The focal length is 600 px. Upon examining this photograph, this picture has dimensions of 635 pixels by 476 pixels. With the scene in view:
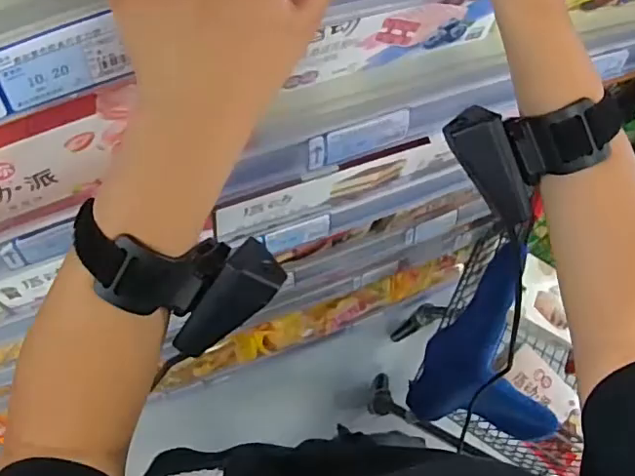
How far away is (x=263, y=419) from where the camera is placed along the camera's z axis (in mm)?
1315

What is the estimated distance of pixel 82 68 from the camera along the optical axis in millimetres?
264

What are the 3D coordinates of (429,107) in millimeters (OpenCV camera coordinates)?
(96, -109, 494)

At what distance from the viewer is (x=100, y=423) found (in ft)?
0.95

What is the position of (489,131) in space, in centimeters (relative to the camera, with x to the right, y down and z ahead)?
(9.8, -5.9, 32.8)

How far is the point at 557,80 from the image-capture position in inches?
11.95

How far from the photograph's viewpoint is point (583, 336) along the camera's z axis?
0.34 meters

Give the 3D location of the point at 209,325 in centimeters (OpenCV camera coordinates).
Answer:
(-5.5, 4.5, 30.5)

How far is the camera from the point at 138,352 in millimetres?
300

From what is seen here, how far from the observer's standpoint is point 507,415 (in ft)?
2.28

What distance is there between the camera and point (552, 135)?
1.014 feet

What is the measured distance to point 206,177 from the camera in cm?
27.5
